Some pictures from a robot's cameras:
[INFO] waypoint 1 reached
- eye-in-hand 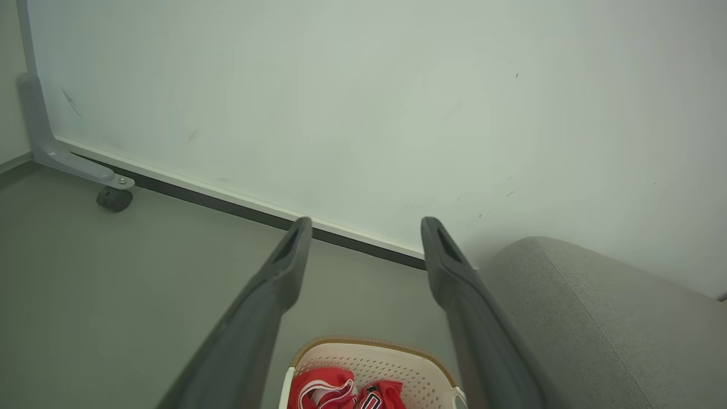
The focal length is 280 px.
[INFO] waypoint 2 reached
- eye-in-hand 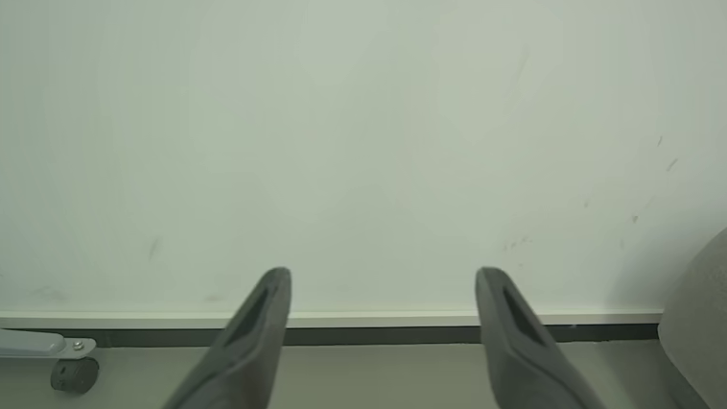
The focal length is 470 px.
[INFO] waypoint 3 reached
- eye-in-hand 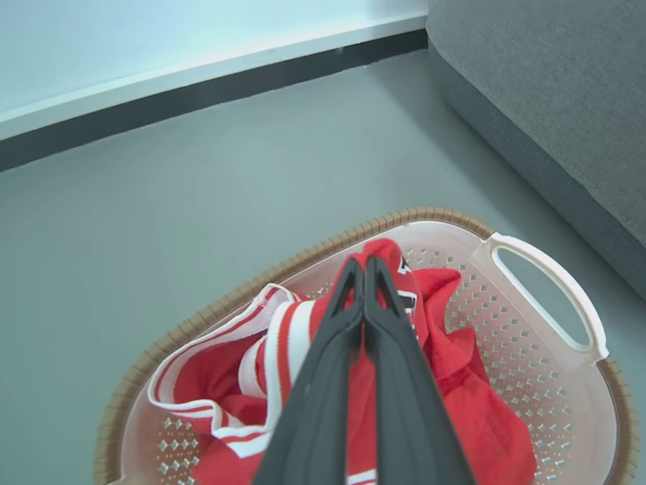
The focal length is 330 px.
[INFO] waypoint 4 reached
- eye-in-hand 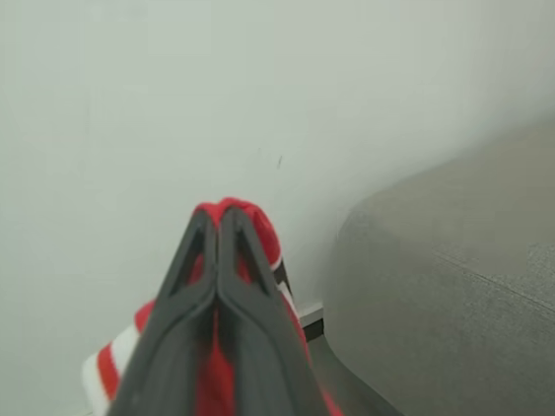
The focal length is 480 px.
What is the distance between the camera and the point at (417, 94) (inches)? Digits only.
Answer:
34.3
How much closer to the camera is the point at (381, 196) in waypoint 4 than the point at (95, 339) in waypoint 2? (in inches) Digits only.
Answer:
4.3
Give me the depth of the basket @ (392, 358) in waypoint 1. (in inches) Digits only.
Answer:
19.5
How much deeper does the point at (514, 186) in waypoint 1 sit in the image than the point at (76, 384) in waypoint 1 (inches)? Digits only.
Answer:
14.1
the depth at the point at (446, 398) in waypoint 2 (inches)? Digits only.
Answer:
27.9
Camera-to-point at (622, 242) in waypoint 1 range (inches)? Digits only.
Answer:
33.7
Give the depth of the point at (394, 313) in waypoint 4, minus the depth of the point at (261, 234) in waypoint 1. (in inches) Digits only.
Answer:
-6.6
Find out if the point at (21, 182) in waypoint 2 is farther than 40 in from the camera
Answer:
No.
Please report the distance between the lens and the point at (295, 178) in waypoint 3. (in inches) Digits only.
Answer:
17.6
